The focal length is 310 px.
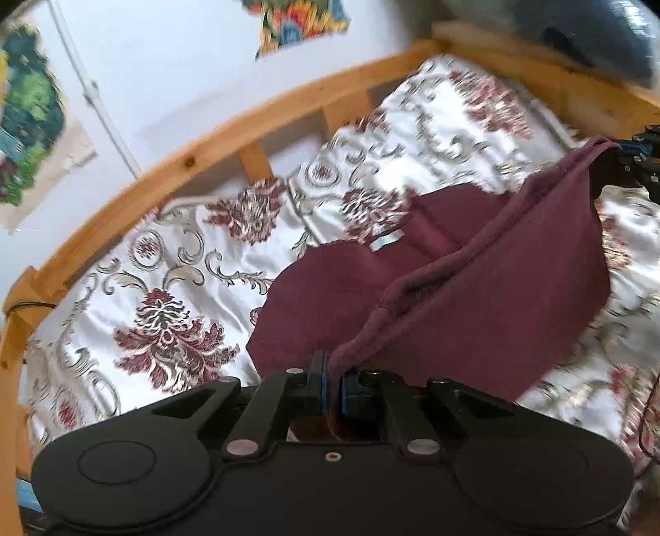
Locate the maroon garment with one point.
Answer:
(474, 297)

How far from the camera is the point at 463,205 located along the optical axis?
0.411 metres

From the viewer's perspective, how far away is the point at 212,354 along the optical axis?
0.374 metres

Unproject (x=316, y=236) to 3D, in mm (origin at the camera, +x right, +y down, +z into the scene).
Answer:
(-26, -73, 449)

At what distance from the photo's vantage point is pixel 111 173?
433mm

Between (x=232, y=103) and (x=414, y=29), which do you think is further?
(x=414, y=29)

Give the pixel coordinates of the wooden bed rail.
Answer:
(206, 149)

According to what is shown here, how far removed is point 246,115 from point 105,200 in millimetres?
309

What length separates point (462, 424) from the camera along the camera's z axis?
2.65 inches

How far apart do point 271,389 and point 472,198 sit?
42.6cm

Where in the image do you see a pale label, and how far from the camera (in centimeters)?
(386,241), 41.8 centimeters

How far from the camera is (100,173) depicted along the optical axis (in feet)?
1.374

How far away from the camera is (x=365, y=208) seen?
0.453 metres

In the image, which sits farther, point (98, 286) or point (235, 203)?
point (235, 203)

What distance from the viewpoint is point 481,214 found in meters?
0.402

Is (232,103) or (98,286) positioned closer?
(98,286)

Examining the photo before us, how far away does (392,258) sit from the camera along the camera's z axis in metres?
0.399

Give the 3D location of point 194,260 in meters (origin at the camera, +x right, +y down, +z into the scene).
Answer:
(-0.220, -0.040, 0.451)

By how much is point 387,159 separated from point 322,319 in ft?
1.007

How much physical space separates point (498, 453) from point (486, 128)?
0.554 metres

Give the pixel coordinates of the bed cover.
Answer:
(173, 264)
